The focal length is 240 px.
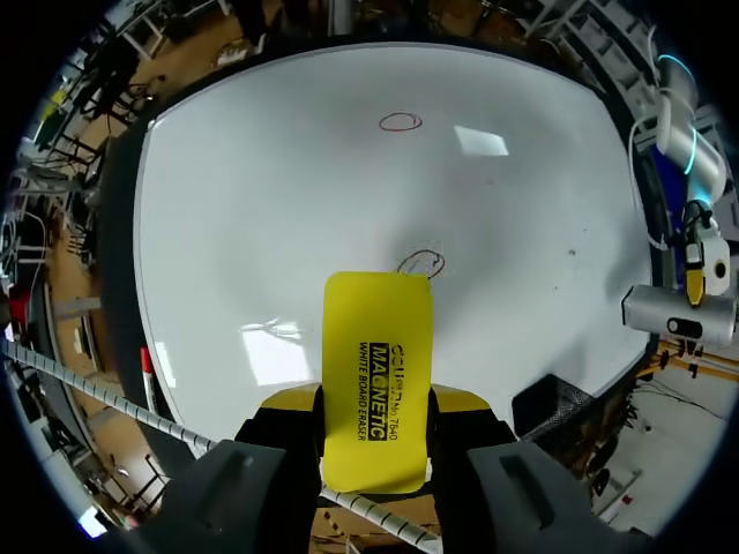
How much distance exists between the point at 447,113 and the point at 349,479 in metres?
0.325

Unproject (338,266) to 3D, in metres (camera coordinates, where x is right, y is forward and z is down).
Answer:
(-0.034, 0.220, -0.015)

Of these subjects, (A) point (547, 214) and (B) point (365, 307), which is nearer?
(B) point (365, 307)

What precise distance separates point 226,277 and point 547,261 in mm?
353

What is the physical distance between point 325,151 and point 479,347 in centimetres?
25.5

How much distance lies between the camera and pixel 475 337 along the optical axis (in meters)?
0.230

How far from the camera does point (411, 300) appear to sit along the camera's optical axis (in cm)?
10.0

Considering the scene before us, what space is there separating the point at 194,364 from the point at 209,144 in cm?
26.1

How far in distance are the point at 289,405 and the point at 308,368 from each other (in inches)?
6.04

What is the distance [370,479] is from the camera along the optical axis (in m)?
0.080

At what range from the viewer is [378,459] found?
0.271 ft

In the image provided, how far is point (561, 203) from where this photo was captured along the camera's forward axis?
0.231m

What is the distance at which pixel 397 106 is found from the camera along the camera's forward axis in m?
0.217

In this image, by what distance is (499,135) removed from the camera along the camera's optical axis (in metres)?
0.224

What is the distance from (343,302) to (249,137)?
240 mm

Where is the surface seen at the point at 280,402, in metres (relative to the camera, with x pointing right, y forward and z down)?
(-0.036, 0.079, 0.045)

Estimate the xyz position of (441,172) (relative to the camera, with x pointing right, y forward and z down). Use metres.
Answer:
(0.067, 0.222, -0.111)

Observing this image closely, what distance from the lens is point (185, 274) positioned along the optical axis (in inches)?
8.30

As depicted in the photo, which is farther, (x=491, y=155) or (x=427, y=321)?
(x=491, y=155)

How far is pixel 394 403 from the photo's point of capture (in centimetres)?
8.9

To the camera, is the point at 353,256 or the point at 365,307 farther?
the point at 353,256
